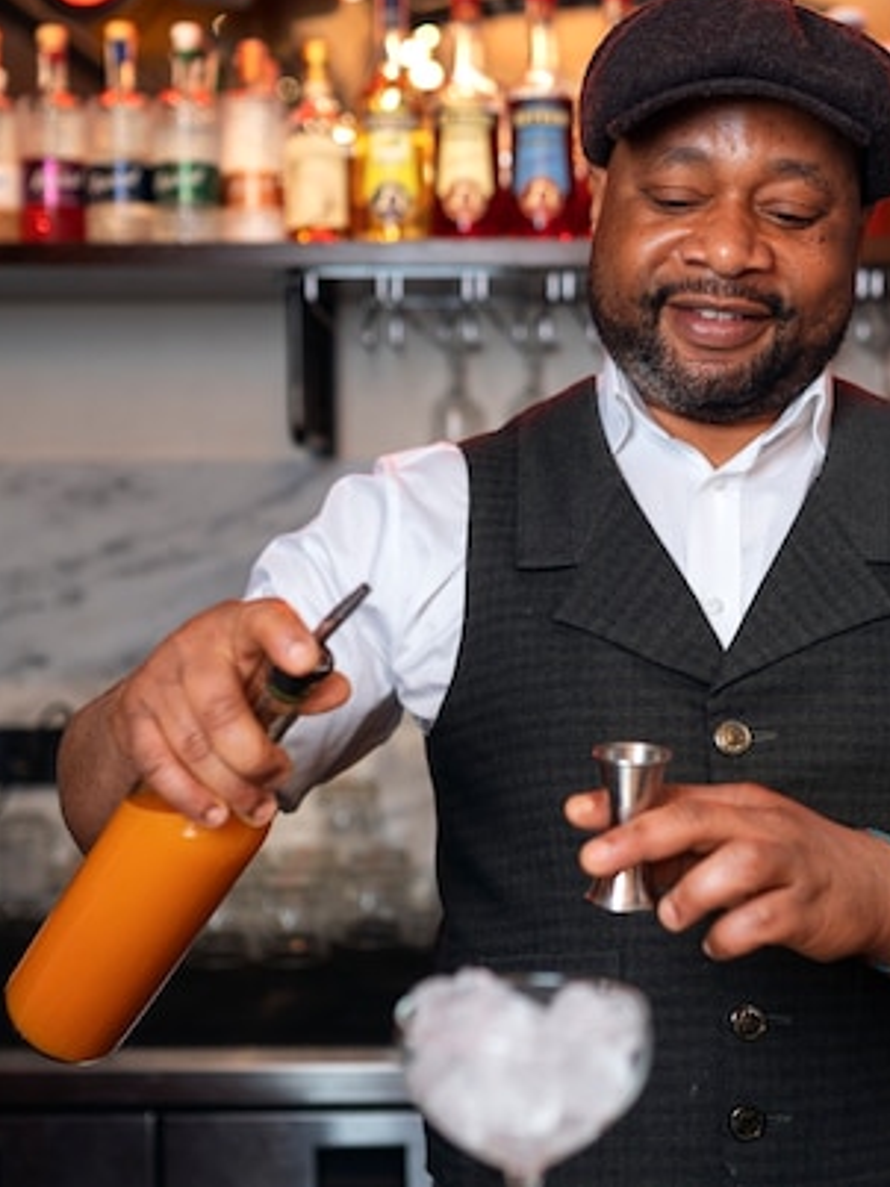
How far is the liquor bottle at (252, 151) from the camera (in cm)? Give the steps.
Edges: (252, 37), (252, 241)
Real size ≈ 25.3 cm
Size in pixels = 241 - 37 = 204 px
Focal length ≈ 2130 px
Distance = focal length * real size / size in pixels = 2130 * 25.3 / 204 = 264.2 cm
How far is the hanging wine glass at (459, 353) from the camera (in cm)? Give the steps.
Edges: (458, 306), (460, 440)
Real size ≈ 18.2 cm
Size in pixels = sqrt((460 - 458)^2 + (440 - 306)^2) = 134 px
Distance = focal length * real size / size in pixels = 2130 * 18.2 / 134 = 289.3 cm
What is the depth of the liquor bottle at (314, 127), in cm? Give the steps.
Edges: (323, 39), (314, 242)
Real size ≈ 25.2 cm
Size in pixels = sqrt((323 - 314)^2 + (242 - 39)^2) = 203 px
Distance = focal length * real size / size in pixels = 2130 * 25.2 / 203 = 264.4 cm
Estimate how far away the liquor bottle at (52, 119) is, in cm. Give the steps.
Edges: (52, 23), (52, 242)
Real size ≈ 27.5 cm
Size in pixels = 242 - 23 = 219 px
Distance = focal length * real size / size in pixels = 2130 * 27.5 / 219 = 267.5 cm
